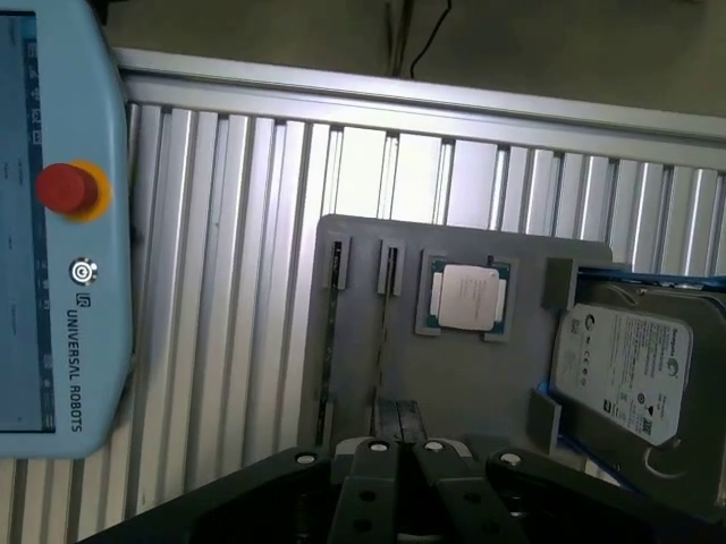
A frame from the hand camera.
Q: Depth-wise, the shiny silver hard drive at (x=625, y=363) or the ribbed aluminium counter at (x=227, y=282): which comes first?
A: the shiny silver hard drive
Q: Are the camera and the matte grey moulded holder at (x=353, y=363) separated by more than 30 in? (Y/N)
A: N
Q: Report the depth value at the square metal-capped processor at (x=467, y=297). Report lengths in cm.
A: 29.8 cm
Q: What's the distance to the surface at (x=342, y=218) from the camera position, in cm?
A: 31.0 cm
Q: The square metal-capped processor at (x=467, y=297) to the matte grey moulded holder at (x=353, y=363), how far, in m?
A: 0.091 m
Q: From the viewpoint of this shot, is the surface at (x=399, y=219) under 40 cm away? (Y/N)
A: Y
